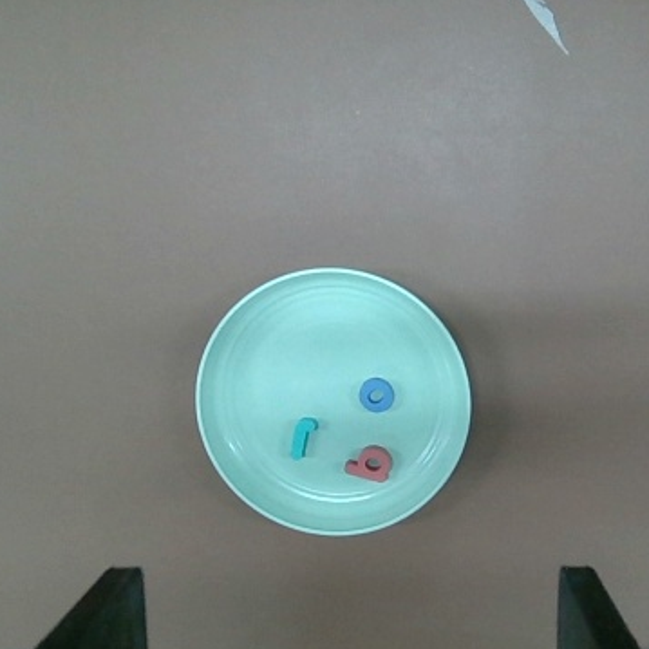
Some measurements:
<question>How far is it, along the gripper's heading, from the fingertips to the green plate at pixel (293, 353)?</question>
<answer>14.0in in the pointing direction.</answer>
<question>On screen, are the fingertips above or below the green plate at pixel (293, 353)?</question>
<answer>In the image, the fingertips are below the green plate at pixel (293, 353).</answer>
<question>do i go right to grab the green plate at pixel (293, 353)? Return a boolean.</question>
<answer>false</answer>
